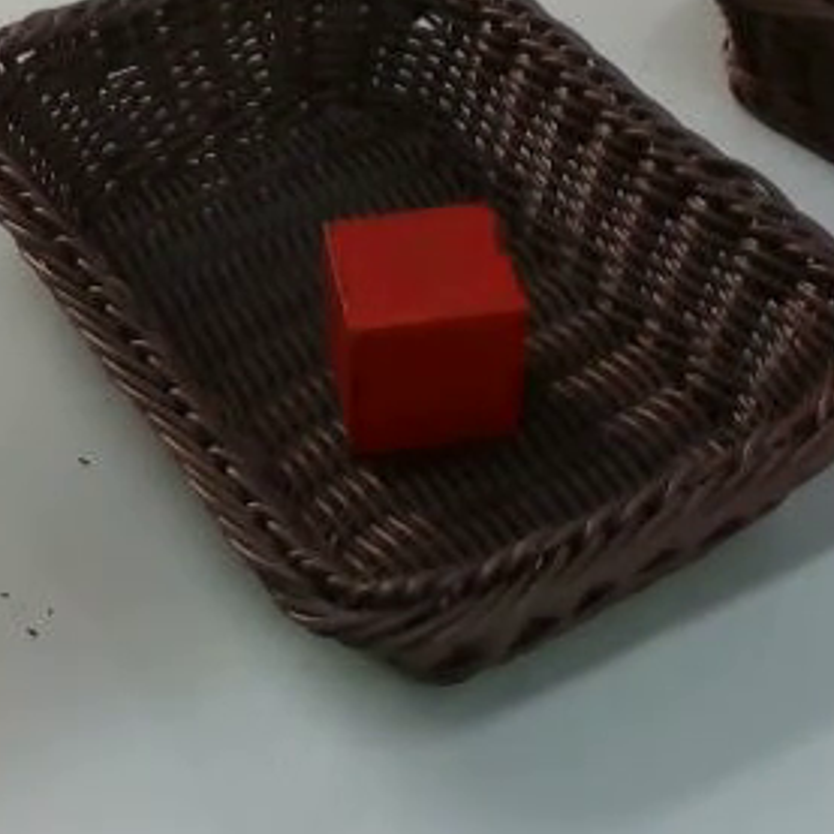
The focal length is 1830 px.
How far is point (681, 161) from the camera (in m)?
0.541
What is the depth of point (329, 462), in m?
0.533
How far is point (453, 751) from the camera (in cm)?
47.7
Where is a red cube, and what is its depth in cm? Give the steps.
Position in the image: (426, 296)
Endpoints: (412, 211), (443, 444)
Span in the image = √((443 - 412)² + (444 - 211)²) = 235 px
Actual span ≈ 6.7 cm
Distance from the camera = focal length × actual span / span in the image = 1830 × 6.7 / 235 = 52.2 cm
